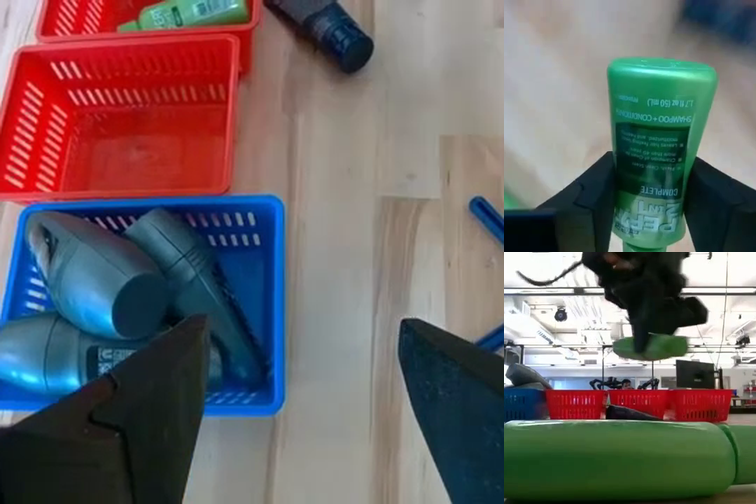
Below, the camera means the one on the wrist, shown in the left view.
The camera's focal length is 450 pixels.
Is the fingertip distance to the blue basket at [231, 222] shorter than 30 centimeters? Answer yes or no. yes
